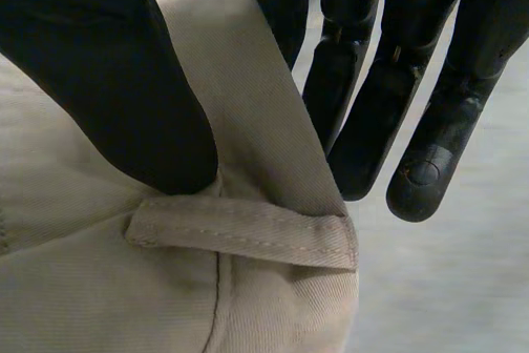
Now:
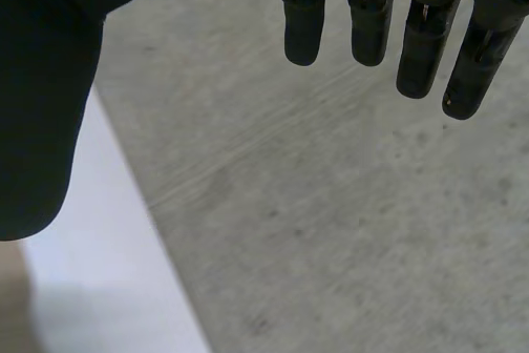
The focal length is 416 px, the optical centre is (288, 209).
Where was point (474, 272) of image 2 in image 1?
out of view
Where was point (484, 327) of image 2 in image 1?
out of view
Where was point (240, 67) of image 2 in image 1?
[361, 283]
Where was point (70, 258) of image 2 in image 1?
out of view
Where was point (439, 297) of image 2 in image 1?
out of view
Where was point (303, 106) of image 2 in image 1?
[441, 322]
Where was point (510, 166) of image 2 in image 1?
out of view
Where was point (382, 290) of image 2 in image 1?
out of view
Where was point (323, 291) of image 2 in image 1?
out of view
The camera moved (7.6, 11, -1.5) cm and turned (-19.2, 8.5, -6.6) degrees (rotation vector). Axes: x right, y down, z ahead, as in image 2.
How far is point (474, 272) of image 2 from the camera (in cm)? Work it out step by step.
Match in image 1: out of view, so can't triangulate
Depth: about 45.3 cm
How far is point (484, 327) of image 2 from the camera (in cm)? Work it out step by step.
Match in image 1: out of view, so can't triangulate
Depth: about 44.4 cm
